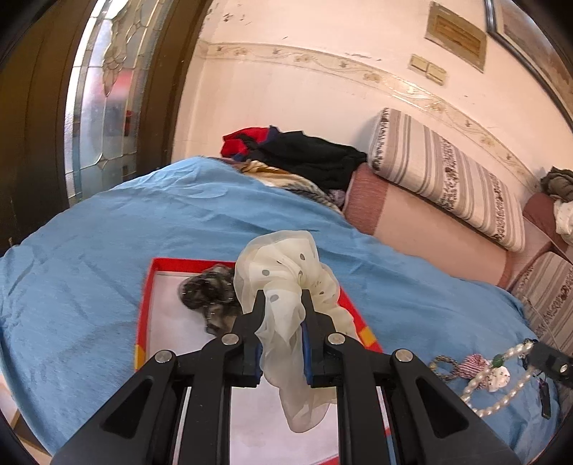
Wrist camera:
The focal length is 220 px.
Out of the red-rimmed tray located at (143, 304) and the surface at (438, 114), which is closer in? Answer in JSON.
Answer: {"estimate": "red-rimmed tray located at (143, 304)"}
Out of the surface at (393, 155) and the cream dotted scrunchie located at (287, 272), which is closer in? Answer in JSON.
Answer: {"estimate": "cream dotted scrunchie located at (287, 272)"}
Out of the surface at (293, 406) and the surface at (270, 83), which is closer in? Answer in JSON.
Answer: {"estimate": "surface at (293, 406)"}
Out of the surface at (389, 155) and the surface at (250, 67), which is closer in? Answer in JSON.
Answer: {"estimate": "surface at (389, 155)"}
